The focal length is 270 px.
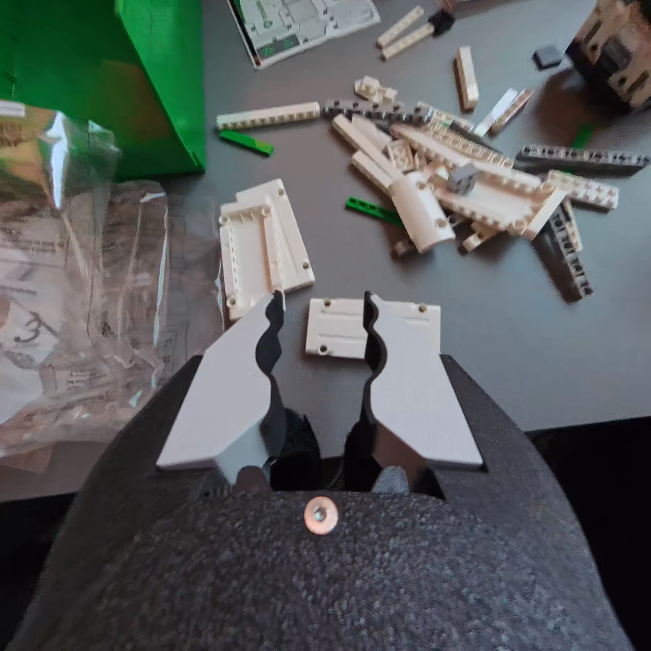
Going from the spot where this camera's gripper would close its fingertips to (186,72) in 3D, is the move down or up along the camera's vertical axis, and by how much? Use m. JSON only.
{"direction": "up", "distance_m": 0.172}

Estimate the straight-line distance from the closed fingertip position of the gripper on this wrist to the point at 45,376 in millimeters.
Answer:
170

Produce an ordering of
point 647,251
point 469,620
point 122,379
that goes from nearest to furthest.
point 469,620 → point 122,379 → point 647,251

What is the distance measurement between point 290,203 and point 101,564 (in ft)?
0.692

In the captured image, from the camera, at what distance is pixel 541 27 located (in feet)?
0.736

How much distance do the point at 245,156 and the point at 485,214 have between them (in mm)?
190

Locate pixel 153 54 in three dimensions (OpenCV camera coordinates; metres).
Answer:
(-0.095, -0.150, 0.151)

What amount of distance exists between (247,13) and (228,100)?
96 mm

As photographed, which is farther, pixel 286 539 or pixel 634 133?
pixel 634 133

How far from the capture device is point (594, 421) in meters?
0.168

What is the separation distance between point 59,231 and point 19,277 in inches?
1.25

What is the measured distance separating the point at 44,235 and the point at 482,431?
192 millimetres

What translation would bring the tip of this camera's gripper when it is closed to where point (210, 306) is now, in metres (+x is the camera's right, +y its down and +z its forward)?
(-0.081, 0.001, 0.039)

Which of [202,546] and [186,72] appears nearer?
[202,546]

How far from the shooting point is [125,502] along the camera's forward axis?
0.055 metres

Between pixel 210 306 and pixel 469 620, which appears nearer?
pixel 469 620

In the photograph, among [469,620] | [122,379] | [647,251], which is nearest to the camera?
[469,620]

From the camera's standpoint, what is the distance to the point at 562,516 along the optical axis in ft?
0.175

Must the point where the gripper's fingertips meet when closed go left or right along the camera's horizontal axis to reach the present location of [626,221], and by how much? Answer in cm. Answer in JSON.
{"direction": "right", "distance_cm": 20.9}

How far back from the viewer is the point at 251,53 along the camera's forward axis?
0.245 metres

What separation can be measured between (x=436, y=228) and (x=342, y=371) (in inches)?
4.51

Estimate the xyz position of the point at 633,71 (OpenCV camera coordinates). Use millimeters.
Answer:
(201, -166, 178)

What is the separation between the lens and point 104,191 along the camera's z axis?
0.514ft

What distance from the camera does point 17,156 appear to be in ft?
0.412

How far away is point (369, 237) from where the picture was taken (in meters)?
0.204

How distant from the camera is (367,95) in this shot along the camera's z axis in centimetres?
22.5

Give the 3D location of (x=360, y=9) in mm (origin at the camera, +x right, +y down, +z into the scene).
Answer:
(31, -282, 244)
